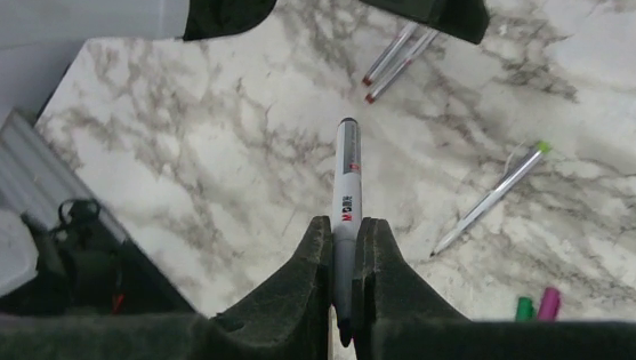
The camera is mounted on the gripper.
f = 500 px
Question: Where along the depth axis is point (94, 126), counting from the camera?
[A] 35.2 cm
[B] 64.3 cm
Answer: [B] 64.3 cm

Question: Is point (254, 184) more distant from the camera than 41 cm?
[A] Yes
[B] No
Answer: [A] Yes

Question: How much distance separates the camera from point (416, 119)?
[A] 197.0 cm
[B] 44.5 cm
[C] 93.6 cm
[D] 414.5 cm
Answer: [B] 44.5 cm

Question: So how far away from us is point (63, 221) in this picture?
[A] 36.3 cm
[B] 62.6 cm
Answer: [B] 62.6 cm

Question: Find the depth of point (61, 72).
[A] 72.3 cm
[B] 48.8 cm
[C] 32.9 cm
Answer: [A] 72.3 cm

